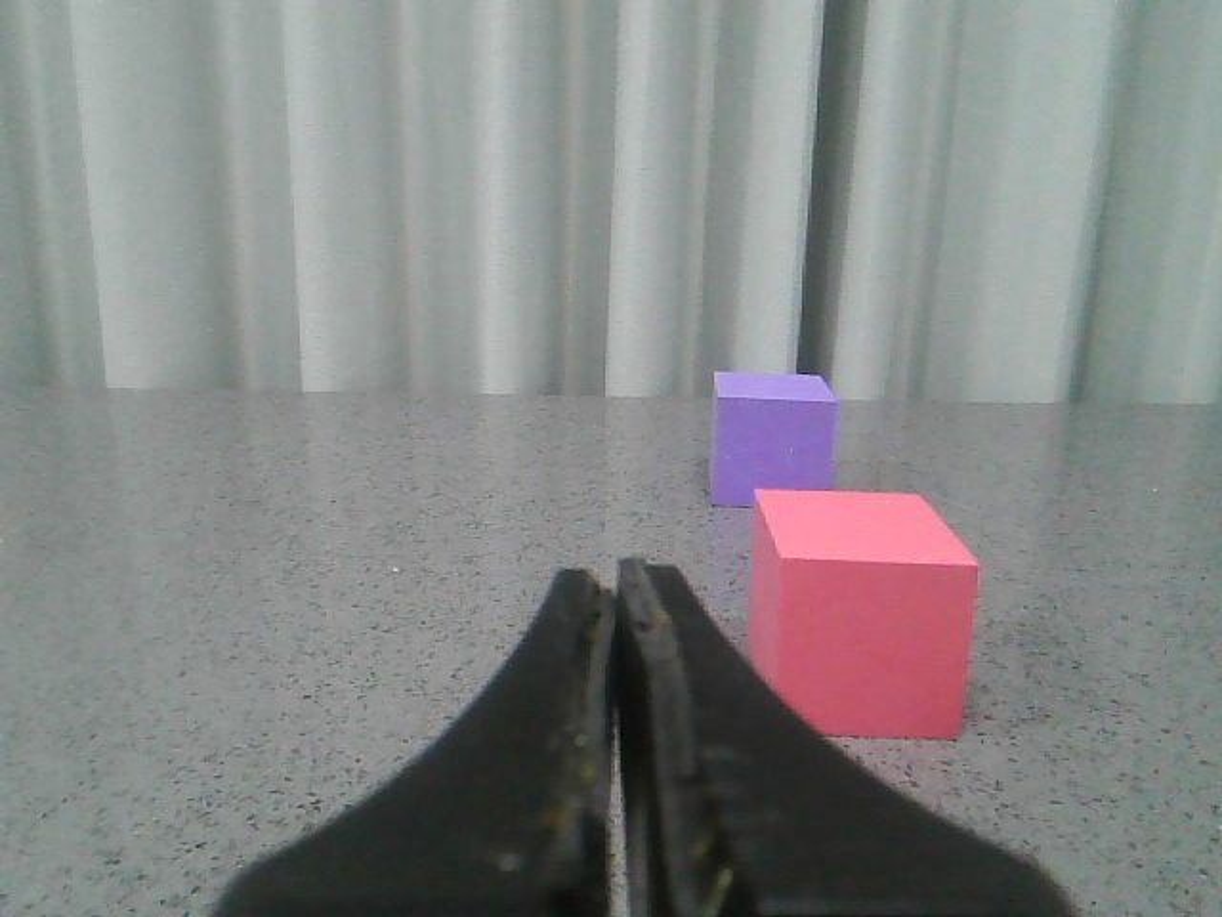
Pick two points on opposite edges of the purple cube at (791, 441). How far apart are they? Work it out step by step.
True span ≈ 6.2 cm
Opposite edges: (712, 438), (834, 444)
Span in pixels = √((834 − 712)² + (444 − 438)²) = 122 px
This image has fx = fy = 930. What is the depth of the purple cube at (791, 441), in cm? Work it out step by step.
Depth = focal length × true span / span in pixels = 930 × 6.2 / 122 = 47.3 cm
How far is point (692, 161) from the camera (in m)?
0.698
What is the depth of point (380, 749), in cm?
28.7
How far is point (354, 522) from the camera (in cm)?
46.2
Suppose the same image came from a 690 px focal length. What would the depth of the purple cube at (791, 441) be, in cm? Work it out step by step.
Depth = focal length × true span / span in pixels = 690 × 6.2 / 122 = 35.1 cm
